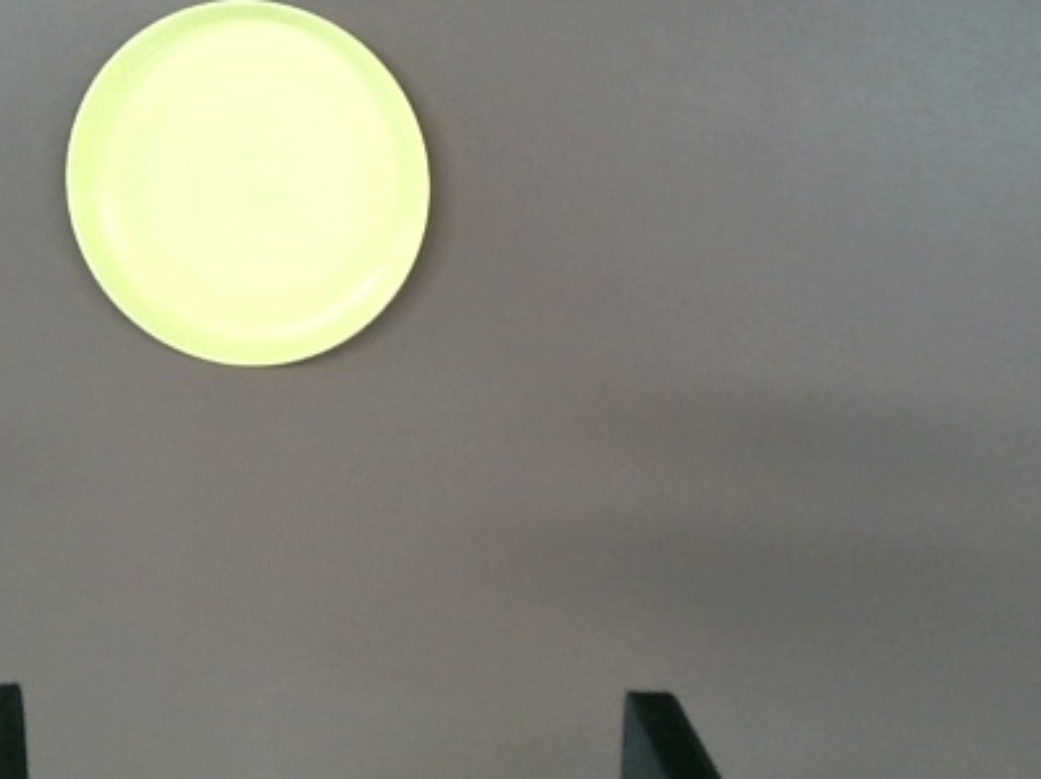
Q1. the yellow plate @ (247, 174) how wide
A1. 18.6 cm.

